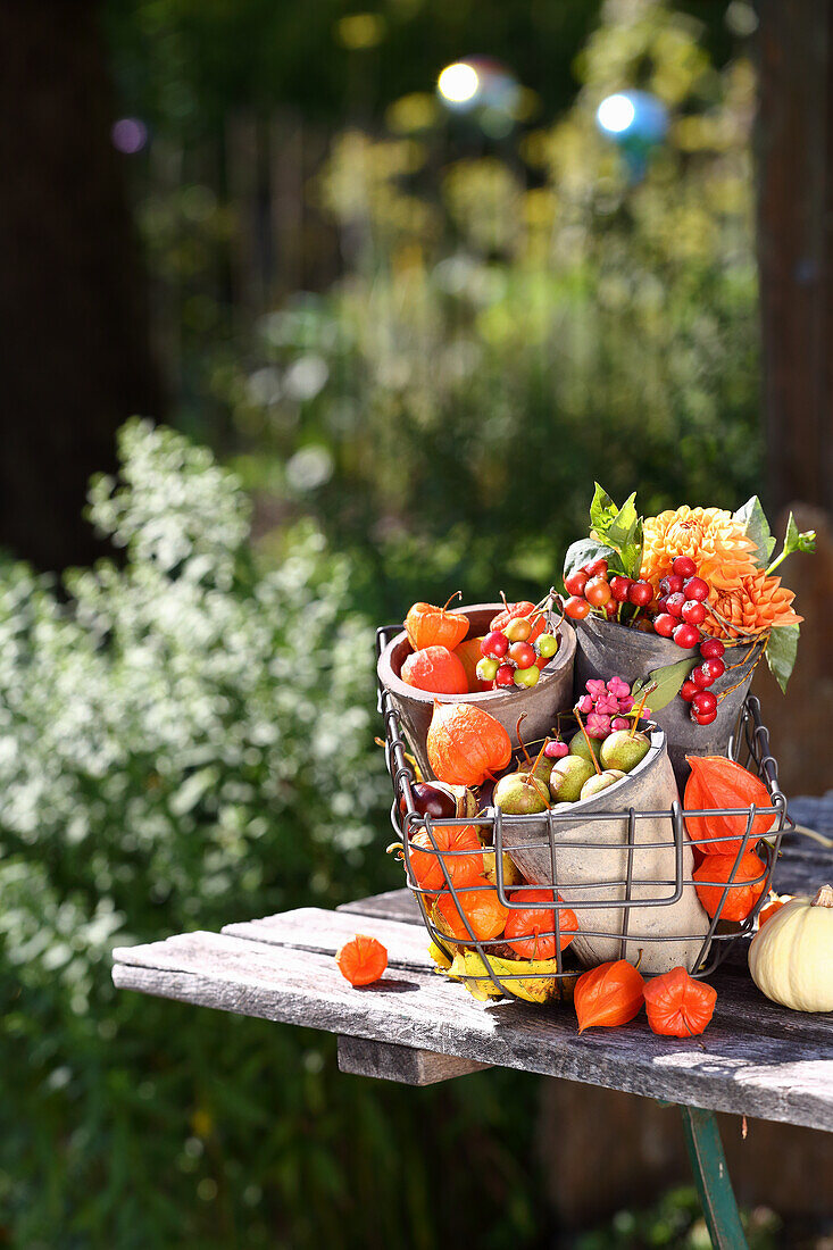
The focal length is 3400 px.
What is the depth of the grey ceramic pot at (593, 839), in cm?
205.6
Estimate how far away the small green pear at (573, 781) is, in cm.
206.3
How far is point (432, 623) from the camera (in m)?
2.158
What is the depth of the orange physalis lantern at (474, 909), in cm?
206.9
